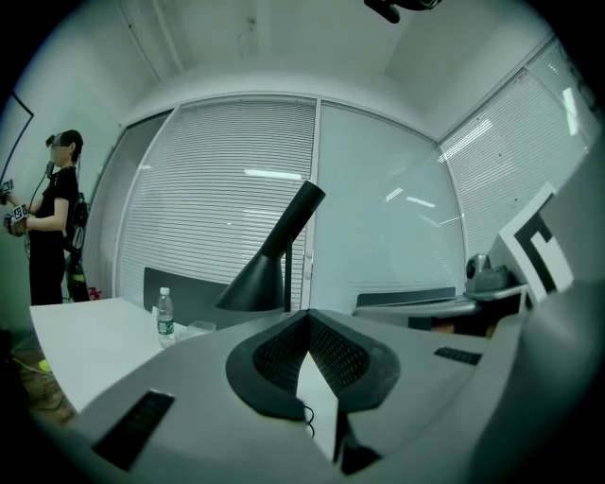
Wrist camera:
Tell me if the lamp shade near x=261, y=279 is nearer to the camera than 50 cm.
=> Yes.
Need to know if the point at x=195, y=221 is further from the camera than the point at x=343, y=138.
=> No.
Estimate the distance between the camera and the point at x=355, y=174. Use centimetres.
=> I'd estimate 75 cm.
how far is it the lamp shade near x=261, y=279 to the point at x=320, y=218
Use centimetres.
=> It comes to 52 cm.
